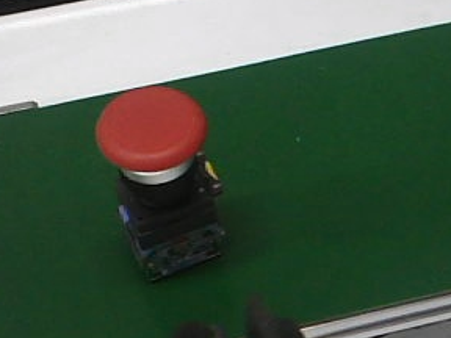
* **width (the red button located at <152, 129>):** 0.037 metres.
* **lens-to-red button located at <152, 129> distance:** 0.257 metres.
